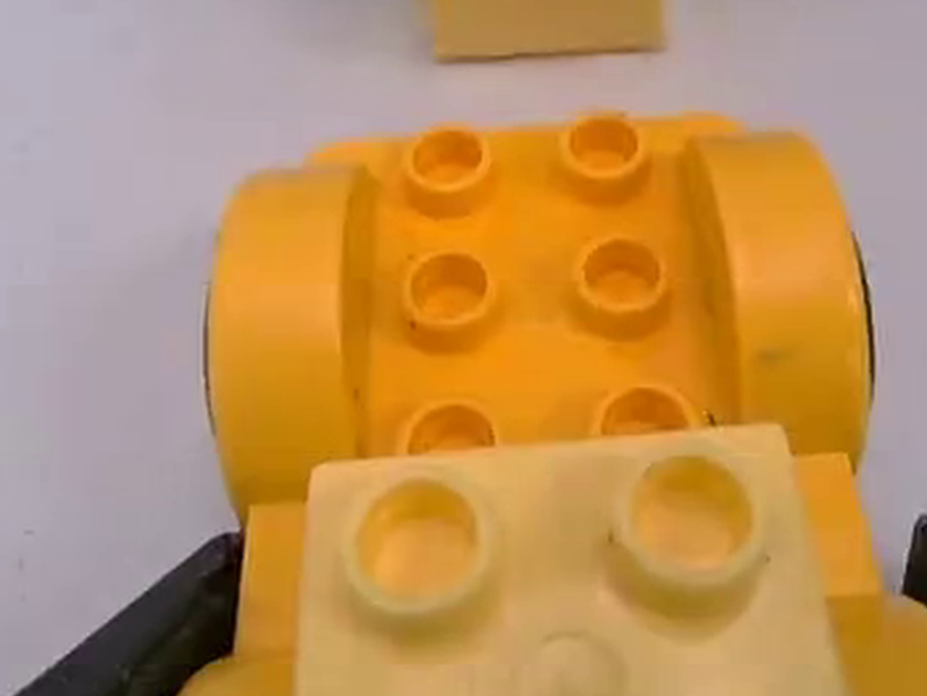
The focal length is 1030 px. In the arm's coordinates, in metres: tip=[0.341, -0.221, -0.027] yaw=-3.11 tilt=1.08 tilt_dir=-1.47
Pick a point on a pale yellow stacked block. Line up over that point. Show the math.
Pale yellow stacked block: at (562, 689)
Where the gripper would land: (583, 584)
Gap right in the image ≈ 0.003 m
Gap up in the image ≈ -0.015 m
Image right, in the arm's axes = (cos(yaw), sin(yaw)) = (cos(-3.11), sin(-3.11)) = (-1.000, -0.032)
Image up, in the arm's axes = (-sin(yaw), cos(yaw)) = (0.032, -1.000)
Move = gap right × image right + gap up × image up = 0.003 × (-1.000, -0.032) + (-0.015) × (0.032, -1.000) = (-0.003, 0.015) m
Target = tip + move = (0.341, -0.221) + (-0.003, 0.015) = (0.338, -0.206) m
Length of the move = √((-0.003)² + 0.015²) = 0.015 m
Already lined up (within 0.02 m)? 0.015 < 0.02, so yes
